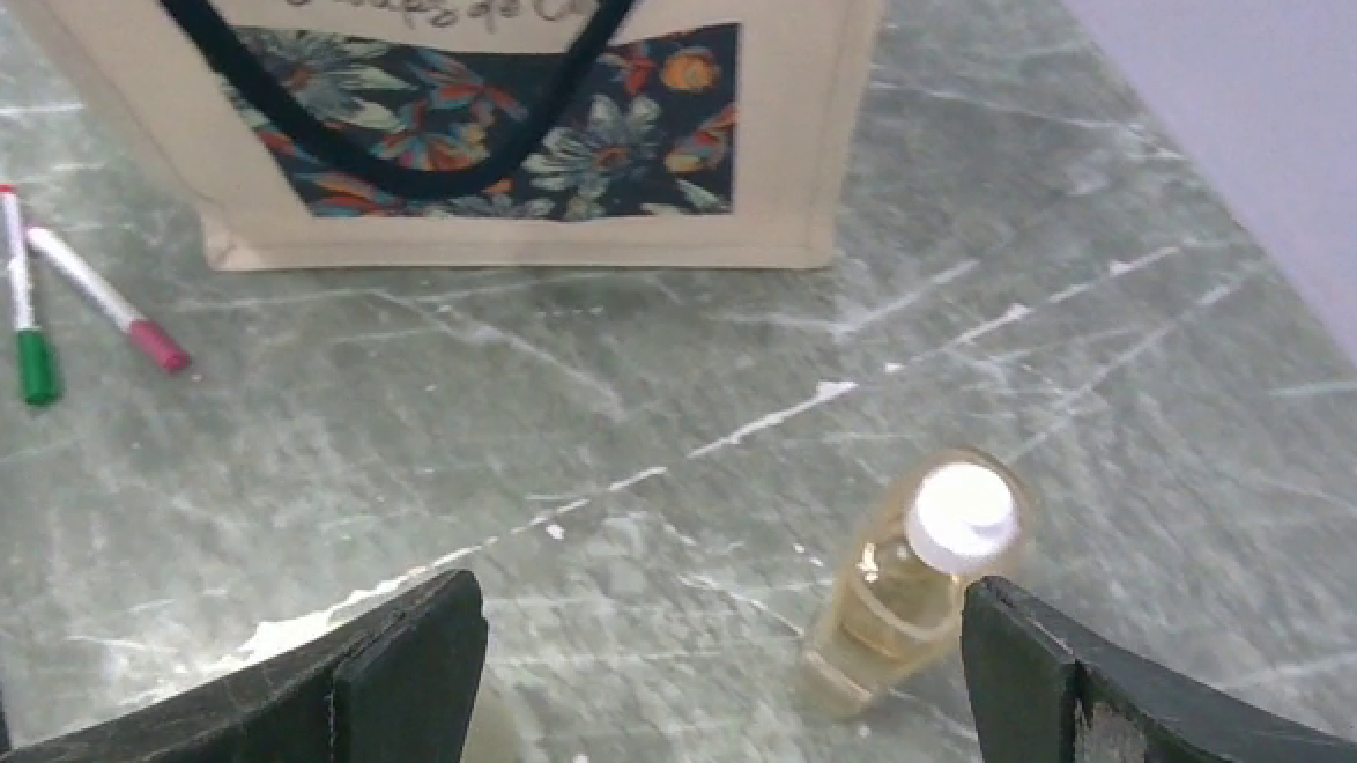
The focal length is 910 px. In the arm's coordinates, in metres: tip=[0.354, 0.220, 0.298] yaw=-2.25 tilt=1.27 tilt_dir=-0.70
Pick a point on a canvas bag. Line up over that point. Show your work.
Canvas bag: at (424, 61)
Going straight down, the gripper lands at: (710, 758)
Error right in the picture ≈ -0.125 m
Error up in the picture ≈ 0.259 m
Picture right, in the arm's axes = (cos(yaw), sin(yaw)) = (cos(-2.25), sin(-2.25)) = (-0.628, -0.778)
Picture up, in the arm's axes = (-sin(yaw), cos(yaw)) = (0.778, -0.628)
Move = error right × picture right + error up × picture up = -0.125 × (-0.628, -0.778) + 0.259 × (0.778, -0.628) = (0.280, -0.065) m
Target = tip + move = (0.354, 0.220) + (0.280, -0.065) = (0.634, 0.155) m
Distance to move = √(0.280² + (-0.065)²) = 0.287 m
Lined up before the move (within 0.02 m)? 0.287 ≥ 0.02, so no
